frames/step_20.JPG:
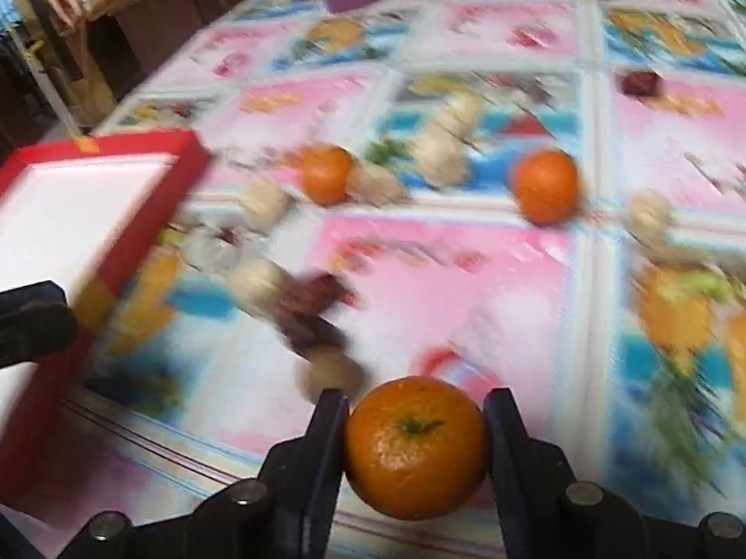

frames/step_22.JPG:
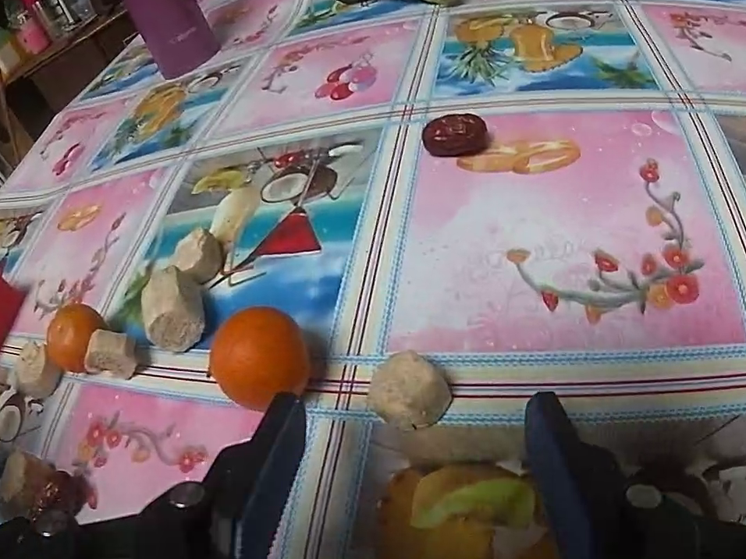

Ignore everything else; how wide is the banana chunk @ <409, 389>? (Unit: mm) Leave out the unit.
24
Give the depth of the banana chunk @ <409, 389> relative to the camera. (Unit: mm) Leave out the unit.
133
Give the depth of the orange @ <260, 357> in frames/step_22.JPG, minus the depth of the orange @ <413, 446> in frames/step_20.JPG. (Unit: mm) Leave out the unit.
39
